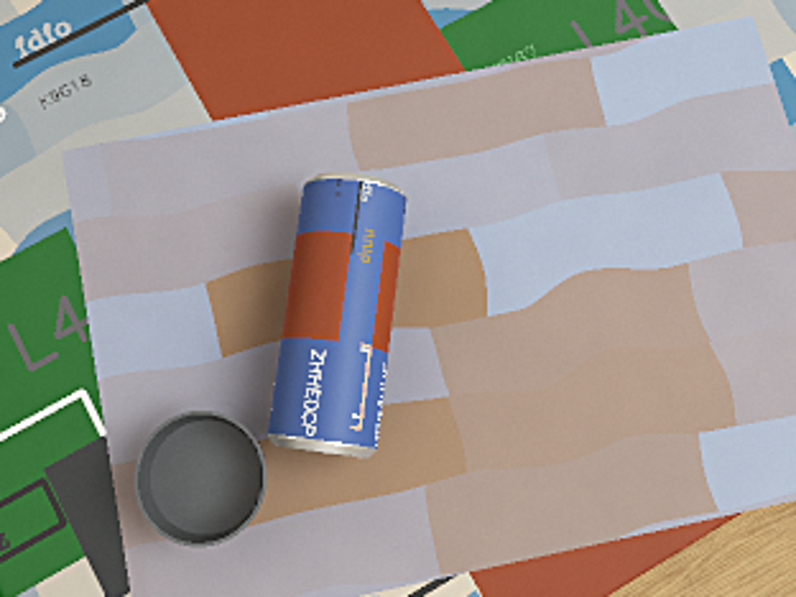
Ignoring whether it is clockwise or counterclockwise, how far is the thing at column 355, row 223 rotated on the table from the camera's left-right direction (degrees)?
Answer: 83
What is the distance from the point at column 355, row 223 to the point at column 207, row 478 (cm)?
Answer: 14.9
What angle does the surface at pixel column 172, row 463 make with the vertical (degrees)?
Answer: 89
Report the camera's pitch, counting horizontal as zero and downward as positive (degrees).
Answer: 80
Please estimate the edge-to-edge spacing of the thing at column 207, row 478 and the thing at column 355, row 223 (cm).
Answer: 0.6
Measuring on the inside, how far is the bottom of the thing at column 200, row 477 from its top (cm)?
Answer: 2.4
